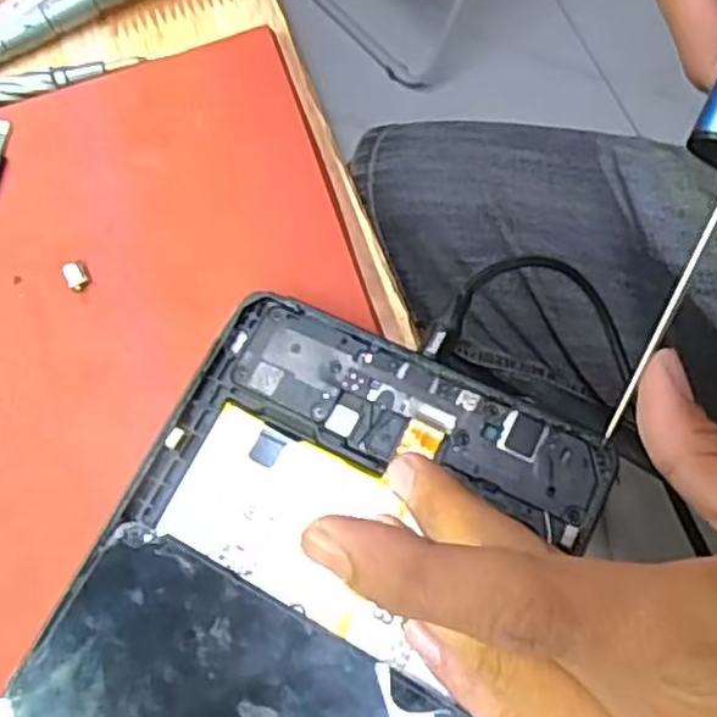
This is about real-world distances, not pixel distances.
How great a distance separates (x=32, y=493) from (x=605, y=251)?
324 mm

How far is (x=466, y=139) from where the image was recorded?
0.47 meters

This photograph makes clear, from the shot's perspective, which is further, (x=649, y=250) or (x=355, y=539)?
(x=649, y=250)

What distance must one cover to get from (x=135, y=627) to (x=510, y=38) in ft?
3.56

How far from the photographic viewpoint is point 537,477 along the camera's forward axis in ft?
0.74

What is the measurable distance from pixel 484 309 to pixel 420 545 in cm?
32.5

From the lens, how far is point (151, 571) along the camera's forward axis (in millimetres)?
219

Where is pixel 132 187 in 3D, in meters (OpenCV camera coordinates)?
(-0.081, -0.061, 0.280)

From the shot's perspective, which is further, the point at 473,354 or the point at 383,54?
the point at 383,54

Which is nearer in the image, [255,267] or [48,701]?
[48,701]

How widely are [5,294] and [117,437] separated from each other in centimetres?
6.9

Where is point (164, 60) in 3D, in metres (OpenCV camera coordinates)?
(-0.075, -0.115, 0.301)

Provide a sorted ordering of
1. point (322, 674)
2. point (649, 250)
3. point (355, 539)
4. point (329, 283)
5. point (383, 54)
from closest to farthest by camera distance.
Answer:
1. point (355, 539)
2. point (322, 674)
3. point (329, 283)
4. point (649, 250)
5. point (383, 54)

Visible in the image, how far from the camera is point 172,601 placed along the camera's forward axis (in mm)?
215

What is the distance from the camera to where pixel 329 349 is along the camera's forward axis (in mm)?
245

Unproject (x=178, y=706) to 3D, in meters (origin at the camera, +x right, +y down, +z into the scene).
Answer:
(-0.047, 0.091, 0.206)

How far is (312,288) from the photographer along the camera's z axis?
0.26 meters

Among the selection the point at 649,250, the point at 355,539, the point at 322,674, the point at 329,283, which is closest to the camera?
the point at 355,539

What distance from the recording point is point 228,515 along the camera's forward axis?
23.0 centimetres

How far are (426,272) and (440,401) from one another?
246 millimetres

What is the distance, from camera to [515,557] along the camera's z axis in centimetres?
15.6

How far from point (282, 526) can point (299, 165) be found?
131 millimetres

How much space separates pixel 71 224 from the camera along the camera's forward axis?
10.80 inches
